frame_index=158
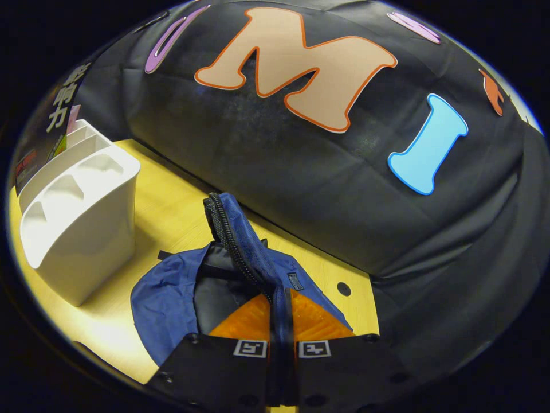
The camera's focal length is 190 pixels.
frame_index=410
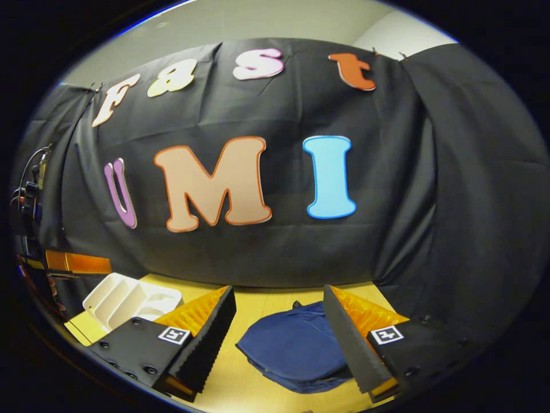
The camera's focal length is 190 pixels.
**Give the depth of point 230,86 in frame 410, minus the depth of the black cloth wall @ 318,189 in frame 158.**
8.8 cm

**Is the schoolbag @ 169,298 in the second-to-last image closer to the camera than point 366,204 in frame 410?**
yes

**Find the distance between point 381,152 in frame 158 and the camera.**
approx. 34.7 cm

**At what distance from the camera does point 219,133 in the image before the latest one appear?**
approx. 39.3 cm

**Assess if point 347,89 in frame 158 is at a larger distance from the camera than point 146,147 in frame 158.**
no

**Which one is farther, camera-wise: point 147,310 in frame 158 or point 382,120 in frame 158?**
point 382,120 in frame 158

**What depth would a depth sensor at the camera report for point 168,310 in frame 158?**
approx. 18.8 cm

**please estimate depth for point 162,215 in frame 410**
approx. 57.0 cm

